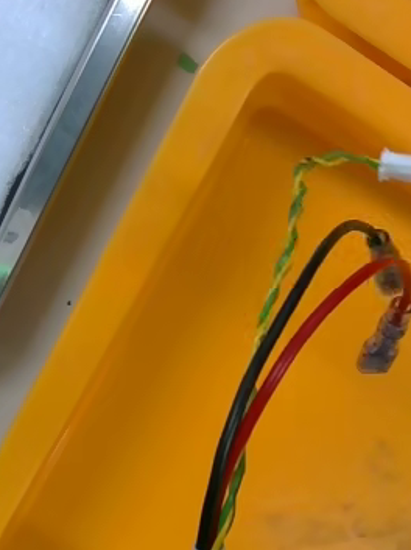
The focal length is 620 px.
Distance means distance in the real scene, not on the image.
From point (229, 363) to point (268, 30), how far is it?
0.461ft

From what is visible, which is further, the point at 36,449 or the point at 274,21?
the point at 36,449

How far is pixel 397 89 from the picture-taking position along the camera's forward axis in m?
0.18

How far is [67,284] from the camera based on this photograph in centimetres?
27.0

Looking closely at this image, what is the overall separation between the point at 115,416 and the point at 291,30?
17.7cm

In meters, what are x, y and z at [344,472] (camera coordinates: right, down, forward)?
(0.065, 0.092, 0.279)

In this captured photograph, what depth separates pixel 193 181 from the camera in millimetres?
192

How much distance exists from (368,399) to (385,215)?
0.267ft

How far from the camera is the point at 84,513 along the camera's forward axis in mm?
288

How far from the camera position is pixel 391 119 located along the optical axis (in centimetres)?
18.7

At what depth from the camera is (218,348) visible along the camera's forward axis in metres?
0.27

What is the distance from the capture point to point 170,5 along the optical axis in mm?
247

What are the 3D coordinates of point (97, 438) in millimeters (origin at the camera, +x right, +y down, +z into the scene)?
(-50, 76, 280)

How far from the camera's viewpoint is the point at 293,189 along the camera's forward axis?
0.26 m

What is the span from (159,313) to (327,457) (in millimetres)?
102

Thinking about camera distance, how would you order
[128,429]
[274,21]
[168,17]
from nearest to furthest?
[274,21], [168,17], [128,429]

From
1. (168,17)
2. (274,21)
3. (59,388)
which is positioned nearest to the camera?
(274,21)

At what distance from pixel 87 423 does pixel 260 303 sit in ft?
0.32

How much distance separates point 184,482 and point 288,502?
1.99 inches

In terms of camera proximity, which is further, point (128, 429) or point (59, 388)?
point (128, 429)

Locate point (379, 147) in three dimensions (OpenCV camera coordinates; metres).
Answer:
(0.056, -0.041, 0.204)

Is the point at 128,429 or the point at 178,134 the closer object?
the point at 178,134

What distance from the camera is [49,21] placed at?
0.24 metres
